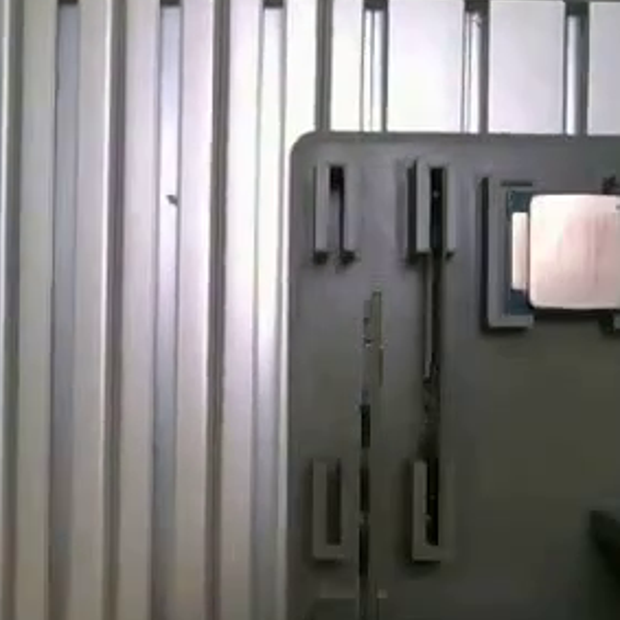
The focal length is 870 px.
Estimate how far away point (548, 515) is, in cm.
32.8
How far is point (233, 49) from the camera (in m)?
0.34
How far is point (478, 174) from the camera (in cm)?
32.8
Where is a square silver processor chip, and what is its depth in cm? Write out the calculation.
Position in the image: (579, 244)
Edges: (577, 196), (577, 310)
Apparent size = 310 - 196 = 114 px
Real size: about 4.2 cm
Depth = focal length * real size / apparent size = 870 * 4.2 / 114 = 32.1 cm
